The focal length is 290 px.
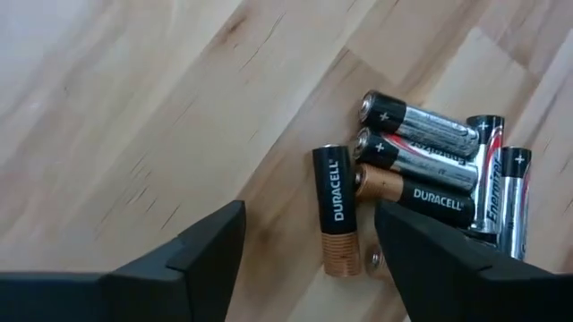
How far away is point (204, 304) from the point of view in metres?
0.07

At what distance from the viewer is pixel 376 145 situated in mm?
107

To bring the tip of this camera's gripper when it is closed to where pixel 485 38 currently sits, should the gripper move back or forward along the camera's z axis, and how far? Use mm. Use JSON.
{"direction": "forward", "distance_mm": 22}

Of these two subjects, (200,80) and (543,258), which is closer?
(200,80)

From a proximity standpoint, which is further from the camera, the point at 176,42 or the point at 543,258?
the point at 543,258

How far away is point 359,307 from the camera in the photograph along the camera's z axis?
0.12 m

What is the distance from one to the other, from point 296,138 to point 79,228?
83mm

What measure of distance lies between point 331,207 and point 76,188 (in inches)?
3.53

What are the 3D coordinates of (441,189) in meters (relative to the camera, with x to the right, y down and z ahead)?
(0.061, 0.010, 0.114)

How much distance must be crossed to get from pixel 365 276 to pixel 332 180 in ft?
0.14

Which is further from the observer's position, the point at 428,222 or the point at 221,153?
the point at 221,153

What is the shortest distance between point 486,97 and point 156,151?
0.468ft

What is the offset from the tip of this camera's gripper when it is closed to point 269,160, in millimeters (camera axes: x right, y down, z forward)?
(-17, -20, 2)

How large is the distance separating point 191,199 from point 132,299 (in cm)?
6.8

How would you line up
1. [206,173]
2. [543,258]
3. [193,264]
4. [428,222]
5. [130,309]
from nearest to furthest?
1. [130,309]
2. [193,264]
3. [428,222]
4. [206,173]
5. [543,258]

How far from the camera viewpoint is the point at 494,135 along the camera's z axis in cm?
11.8

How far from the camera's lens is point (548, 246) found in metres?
0.13

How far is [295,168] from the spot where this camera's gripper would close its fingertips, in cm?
1.9

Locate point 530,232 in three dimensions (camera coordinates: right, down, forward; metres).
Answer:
(0.111, 0.031, 0.131)

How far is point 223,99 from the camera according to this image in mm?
110

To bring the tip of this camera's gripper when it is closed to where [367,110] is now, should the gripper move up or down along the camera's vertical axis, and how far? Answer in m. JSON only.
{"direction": "up", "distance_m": 0.039}

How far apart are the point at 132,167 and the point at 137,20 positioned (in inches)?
2.14

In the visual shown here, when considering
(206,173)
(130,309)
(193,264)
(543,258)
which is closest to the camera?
(130,309)

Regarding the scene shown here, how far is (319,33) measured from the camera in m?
0.12

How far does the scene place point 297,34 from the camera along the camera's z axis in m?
0.12

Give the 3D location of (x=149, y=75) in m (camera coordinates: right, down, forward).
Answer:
(-0.051, -0.032, 0.105)

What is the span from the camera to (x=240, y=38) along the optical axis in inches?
4.41
